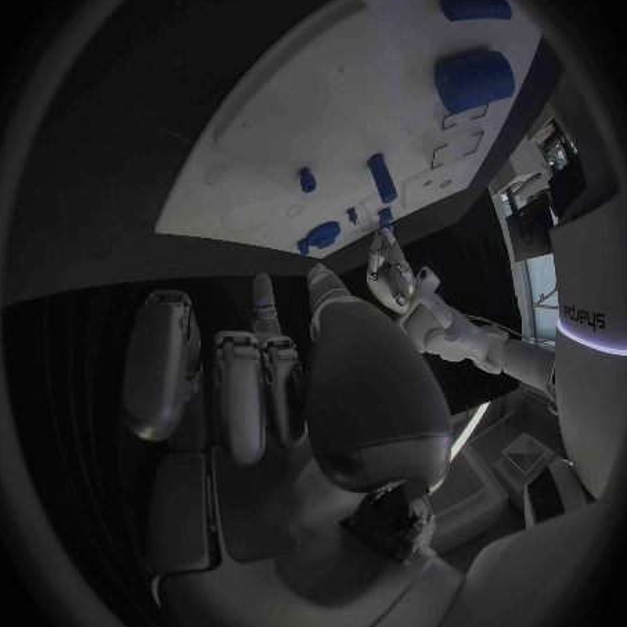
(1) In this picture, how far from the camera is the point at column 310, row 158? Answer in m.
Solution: Roughly 0.13 metres
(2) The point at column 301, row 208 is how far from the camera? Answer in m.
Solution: Roughly 0.22 metres
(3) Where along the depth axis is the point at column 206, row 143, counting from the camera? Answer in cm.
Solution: Roughly 9 centimetres
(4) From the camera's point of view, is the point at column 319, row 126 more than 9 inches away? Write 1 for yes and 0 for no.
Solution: 0
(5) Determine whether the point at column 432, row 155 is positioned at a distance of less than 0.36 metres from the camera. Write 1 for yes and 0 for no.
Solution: 1
